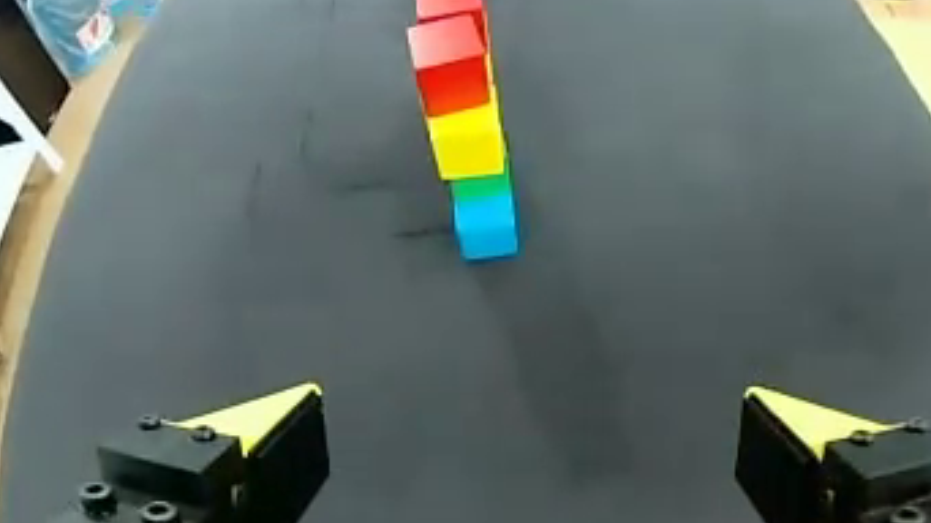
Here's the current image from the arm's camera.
How wide should I open the fingers to get around the yellow cube near (464, 134)? A rough figure will do. -> 3 cm.
Would the red cube near (445, 50) make it through a 4.9 cm-wide passage? -> Yes.
what is distance of the red cube near (445, 50) to the camera
A rough figure will do. -> 23 cm.
